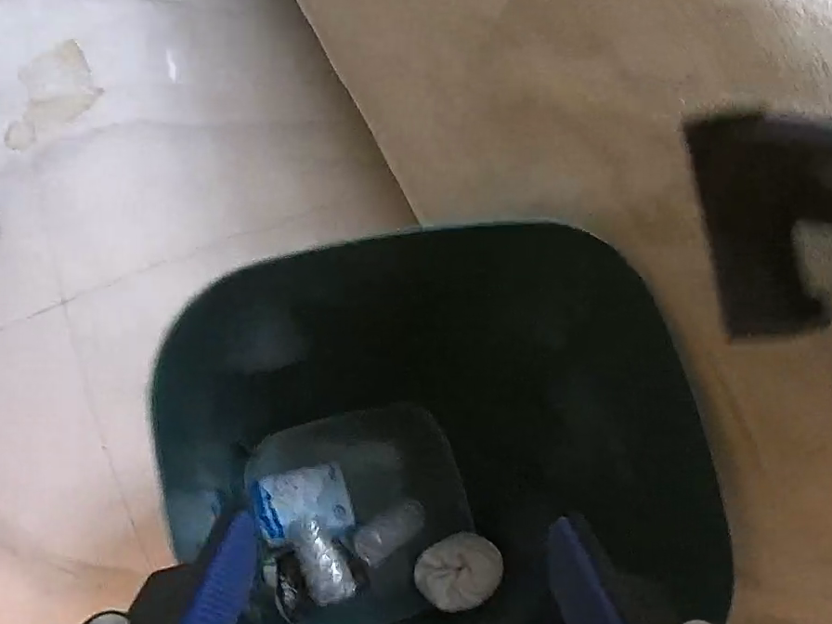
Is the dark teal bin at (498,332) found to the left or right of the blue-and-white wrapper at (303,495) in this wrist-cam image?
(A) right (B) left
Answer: A
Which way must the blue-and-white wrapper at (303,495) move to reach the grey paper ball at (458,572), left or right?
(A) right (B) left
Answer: A
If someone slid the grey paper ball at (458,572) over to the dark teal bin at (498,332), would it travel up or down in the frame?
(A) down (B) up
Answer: B
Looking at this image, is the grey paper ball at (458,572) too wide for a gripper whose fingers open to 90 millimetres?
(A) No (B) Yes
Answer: A
